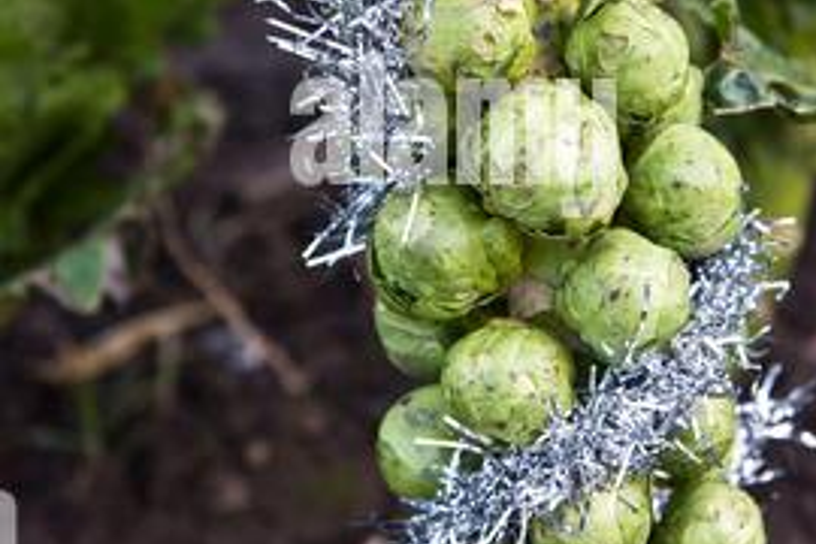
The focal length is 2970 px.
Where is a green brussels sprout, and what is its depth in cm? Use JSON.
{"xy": [551, 161], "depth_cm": 65.7}
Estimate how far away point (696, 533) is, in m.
0.70
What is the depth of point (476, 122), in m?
0.68
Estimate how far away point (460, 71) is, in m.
0.68
